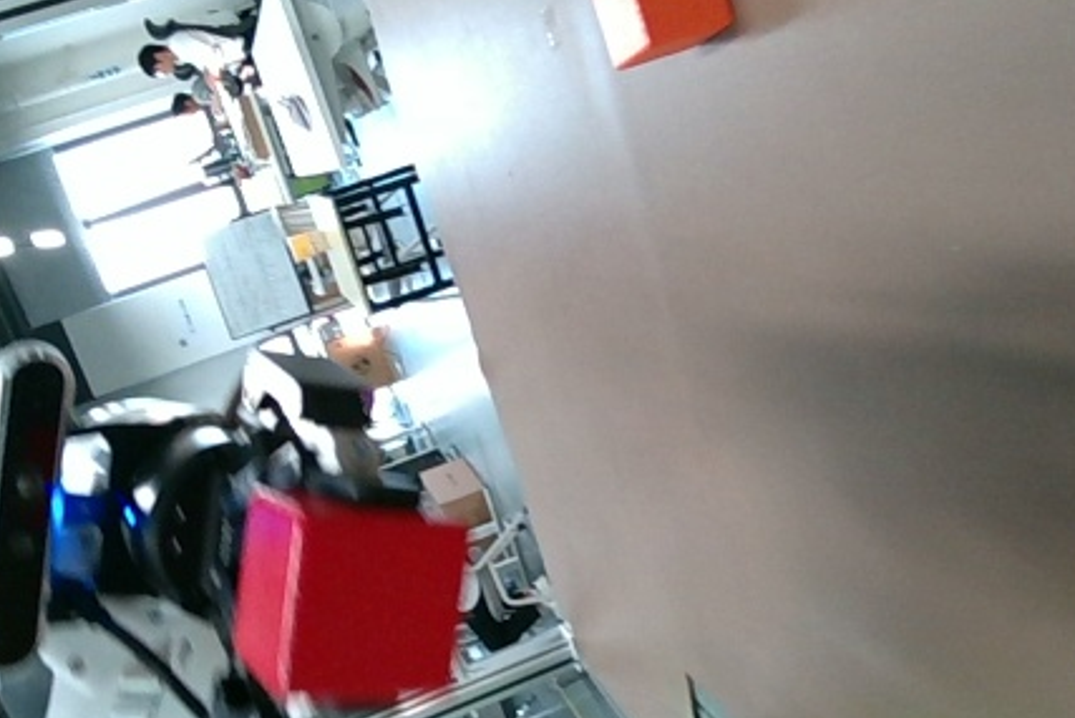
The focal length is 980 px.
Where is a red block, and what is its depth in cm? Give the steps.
Location: (348, 585)
Edge pixels: (240, 589), (460, 616)
Span in the image = sqrt((460 - 240)^2 + (616 - 589)^2) = 222 px
True span: about 6.3 cm
Distance = focal length * true span / span in the image = 980 * 6.3 / 222 = 27.8 cm
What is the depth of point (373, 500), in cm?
27.3
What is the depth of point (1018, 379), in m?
0.38
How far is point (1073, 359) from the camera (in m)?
0.35
